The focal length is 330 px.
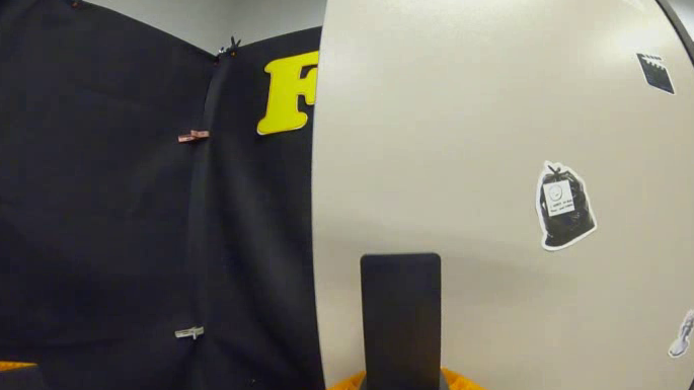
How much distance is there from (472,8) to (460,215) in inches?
5.73

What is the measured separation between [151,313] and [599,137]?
3.275ft

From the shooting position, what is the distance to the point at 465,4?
6.32 inches

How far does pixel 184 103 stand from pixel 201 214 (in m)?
0.377

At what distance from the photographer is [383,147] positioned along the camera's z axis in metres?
0.155

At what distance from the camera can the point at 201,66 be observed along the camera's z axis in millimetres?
873

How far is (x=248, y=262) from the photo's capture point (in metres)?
0.781

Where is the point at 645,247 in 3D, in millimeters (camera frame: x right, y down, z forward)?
(165, 29, 122)

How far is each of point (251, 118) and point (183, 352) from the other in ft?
2.522

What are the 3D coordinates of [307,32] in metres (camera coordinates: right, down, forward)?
(-0.139, -0.559, 0.876)

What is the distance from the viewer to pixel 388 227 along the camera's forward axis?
0.147 metres

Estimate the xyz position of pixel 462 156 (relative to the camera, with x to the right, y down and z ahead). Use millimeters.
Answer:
(54, -21, 146)

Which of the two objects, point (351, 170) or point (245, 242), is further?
point (245, 242)

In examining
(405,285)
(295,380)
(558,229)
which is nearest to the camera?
(405,285)

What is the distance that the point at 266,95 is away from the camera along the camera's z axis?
0.861 m

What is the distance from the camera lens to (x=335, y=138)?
0.525 ft

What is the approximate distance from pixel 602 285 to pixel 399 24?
0.199m

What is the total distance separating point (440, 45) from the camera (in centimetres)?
15.7

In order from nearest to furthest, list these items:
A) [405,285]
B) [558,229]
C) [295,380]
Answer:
[405,285] → [558,229] → [295,380]

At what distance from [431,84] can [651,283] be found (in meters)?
0.181

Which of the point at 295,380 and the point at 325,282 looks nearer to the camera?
the point at 325,282

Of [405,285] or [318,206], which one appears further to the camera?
[318,206]

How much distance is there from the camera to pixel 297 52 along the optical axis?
0.866 m
